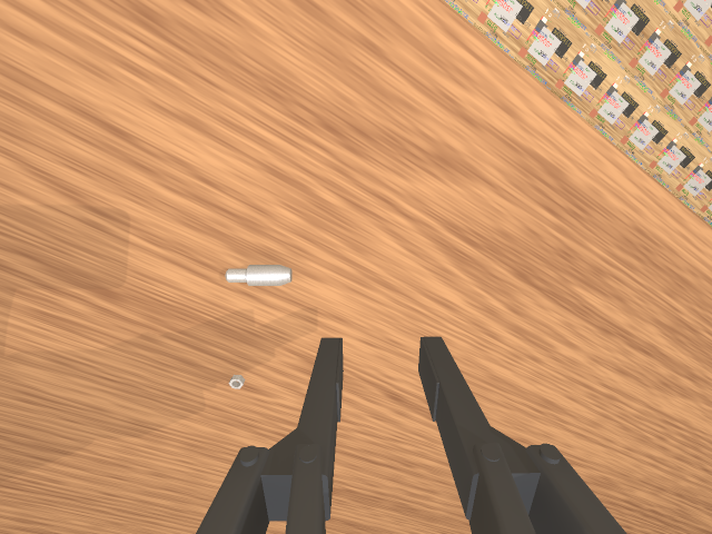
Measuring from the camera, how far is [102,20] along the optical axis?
139 millimetres

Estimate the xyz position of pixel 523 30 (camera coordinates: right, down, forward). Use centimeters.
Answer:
(47.3, -66.8, 83.8)

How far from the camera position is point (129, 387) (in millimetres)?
233

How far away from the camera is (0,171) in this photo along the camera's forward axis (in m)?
0.16

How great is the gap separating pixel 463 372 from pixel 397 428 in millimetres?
83

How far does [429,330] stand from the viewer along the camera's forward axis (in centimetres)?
22.5

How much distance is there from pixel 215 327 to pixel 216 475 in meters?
0.17

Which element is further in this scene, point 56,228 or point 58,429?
point 58,429

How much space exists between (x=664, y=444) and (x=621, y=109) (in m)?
1.07

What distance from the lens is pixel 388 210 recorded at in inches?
7.27

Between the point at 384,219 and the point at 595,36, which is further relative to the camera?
the point at 595,36

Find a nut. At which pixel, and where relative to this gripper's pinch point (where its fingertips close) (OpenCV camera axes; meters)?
(237,382), offset (-0.106, 0.053, 0.104)

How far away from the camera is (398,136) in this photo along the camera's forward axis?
16.7cm

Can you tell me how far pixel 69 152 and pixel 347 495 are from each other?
0.37 m

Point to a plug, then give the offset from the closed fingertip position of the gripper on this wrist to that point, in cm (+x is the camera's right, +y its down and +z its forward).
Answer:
[260,275], offset (-7.0, -3.4, 5.2)

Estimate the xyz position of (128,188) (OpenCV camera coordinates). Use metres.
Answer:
(-0.131, -0.045, 0.171)

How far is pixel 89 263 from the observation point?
18.8cm

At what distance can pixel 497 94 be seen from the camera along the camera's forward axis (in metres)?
0.16

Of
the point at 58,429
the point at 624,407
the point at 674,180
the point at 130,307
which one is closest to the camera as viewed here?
the point at 130,307
